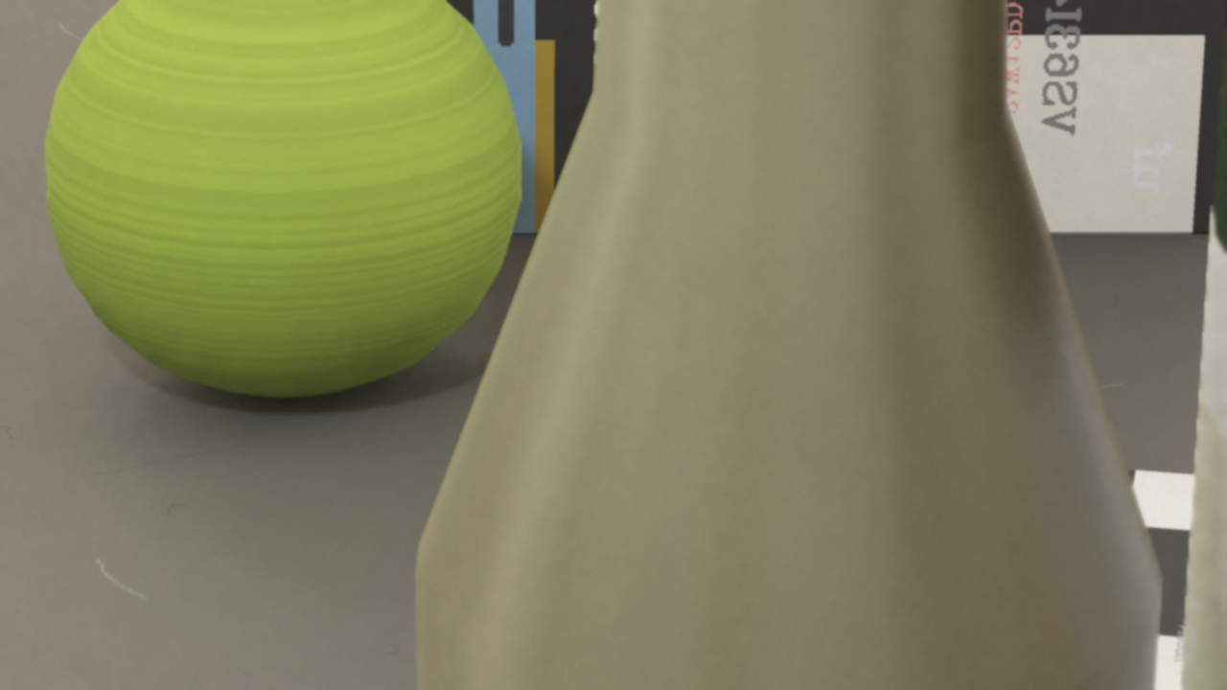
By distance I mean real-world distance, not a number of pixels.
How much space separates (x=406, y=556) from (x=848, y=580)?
365 millimetres

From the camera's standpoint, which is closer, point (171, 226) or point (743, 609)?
point (743, 609)

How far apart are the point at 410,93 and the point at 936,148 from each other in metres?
0.39

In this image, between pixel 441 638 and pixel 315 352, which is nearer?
pixel 441 638

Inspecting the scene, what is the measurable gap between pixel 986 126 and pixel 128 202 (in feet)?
1.30

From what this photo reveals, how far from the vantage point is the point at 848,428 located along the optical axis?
30.0 cm

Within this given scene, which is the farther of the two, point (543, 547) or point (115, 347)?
point (115, 347)

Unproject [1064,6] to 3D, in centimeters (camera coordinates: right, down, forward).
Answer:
(8.7, -6.6, 79.0)

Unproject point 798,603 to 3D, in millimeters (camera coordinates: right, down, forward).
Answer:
(14, 19, 301)

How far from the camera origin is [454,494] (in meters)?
0.32

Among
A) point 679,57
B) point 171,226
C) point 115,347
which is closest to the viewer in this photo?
point 679,57

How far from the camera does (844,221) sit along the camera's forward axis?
300 millimetres

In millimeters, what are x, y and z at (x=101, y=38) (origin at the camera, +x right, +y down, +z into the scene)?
(-88, -53, 703)

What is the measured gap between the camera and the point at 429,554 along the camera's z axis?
323mm

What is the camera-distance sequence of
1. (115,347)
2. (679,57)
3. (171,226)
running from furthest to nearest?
1. (115,347)
2. (171,226)
3. (679,57)

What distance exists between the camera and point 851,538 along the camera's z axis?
0.30 m

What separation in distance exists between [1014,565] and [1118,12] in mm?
496

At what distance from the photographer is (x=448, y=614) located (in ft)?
1.04

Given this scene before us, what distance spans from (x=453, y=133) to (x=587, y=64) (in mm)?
102

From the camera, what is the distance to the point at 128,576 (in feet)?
2.15

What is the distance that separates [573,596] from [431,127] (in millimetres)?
389

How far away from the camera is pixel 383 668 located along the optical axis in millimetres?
624

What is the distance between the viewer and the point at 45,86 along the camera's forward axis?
0.89 meters
